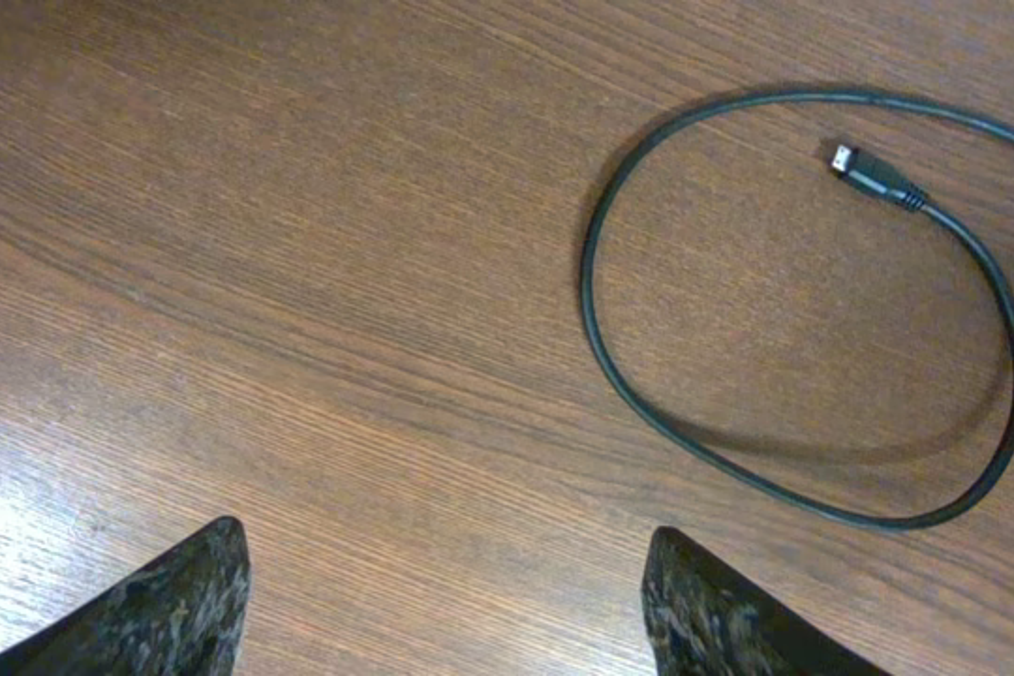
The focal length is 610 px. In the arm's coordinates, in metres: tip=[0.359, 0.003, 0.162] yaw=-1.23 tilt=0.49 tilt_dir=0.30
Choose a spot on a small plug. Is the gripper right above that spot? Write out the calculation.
Small plug: at (874, 177)
Going straight down, the gripper lands at: (446, 428)
Gap right in the image ≈ 0.189 m
Gap up in the image ≈ 0.114 m
Image right, in the arm's axes = (cos(yaw), sin(yaw)) = (cos(-1.23), sin(-1.23)) = (0.334, -0.942)
Image up, in the arm's axes = (-sin(yaw), cos(yaw)) = (0.942, 0.334)
Move = gap right × image right + gap up × image up = 0.189 × (0.334, -0.942) + 0.114 × (0.942, 0.334) = (0.171, -0.140) m
Goal = tip + move = (0.359, 0.003) + (0.171, -0.140) = (0.530, -0.137) m
Distance to move = √(0.171² + (-0.140)²) = 0.221 m
Lined up (within 0.02 m)? 0.221 ≥ 0.02, so no
